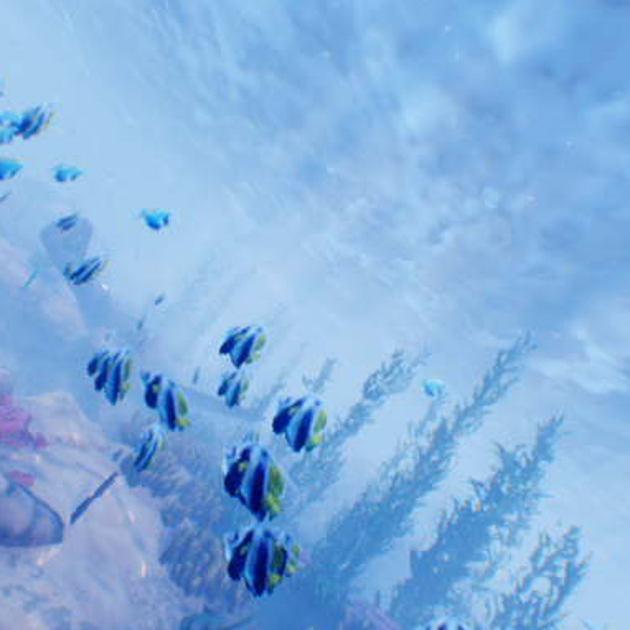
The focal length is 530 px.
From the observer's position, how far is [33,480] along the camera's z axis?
781 cm

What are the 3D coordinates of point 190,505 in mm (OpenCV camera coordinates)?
(-2749, 4124, 11418)

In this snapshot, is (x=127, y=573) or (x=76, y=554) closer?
(x=76, y=554)

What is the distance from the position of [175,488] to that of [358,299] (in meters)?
28.6

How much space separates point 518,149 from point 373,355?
3951cm

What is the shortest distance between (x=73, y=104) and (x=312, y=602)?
69.2 m

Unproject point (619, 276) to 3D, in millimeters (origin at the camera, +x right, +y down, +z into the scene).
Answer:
(8647, -1148, 15881)

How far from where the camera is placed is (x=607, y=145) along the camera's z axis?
40.4 feet

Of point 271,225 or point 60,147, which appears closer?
point 271,225

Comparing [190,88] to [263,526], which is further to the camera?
[190,88]

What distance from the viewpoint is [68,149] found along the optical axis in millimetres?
57086

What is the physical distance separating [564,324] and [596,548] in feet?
129

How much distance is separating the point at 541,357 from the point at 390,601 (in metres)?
14.9

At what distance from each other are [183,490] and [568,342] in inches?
641

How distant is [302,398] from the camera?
193 inches

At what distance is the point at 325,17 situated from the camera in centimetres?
1544

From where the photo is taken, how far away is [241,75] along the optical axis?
22.6m

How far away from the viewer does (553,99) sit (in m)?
12.3

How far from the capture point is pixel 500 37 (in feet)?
38.9

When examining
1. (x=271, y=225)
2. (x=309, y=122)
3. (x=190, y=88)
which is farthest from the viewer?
(x=271, y=225)

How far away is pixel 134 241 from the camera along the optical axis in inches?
2418

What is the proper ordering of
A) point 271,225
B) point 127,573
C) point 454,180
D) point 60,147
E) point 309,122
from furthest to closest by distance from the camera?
point 60,147 → point 271,225 → point 309,122 → point 454,180 → point 127,573

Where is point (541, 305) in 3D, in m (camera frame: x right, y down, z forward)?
(8.40, -0.38, 20.55)
